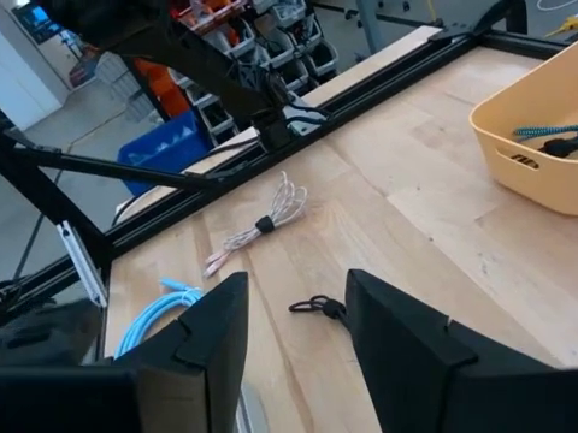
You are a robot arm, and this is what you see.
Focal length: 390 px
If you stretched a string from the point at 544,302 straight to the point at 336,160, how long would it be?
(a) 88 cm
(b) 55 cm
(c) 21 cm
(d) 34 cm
d
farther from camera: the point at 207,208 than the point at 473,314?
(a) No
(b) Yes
b
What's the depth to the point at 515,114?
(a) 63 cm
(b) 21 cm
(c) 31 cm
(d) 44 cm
d
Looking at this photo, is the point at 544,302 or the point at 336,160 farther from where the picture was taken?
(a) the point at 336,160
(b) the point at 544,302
a
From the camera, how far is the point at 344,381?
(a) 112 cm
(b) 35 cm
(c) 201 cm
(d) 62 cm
b
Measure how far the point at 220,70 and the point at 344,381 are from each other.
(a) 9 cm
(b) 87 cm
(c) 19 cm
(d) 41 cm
d
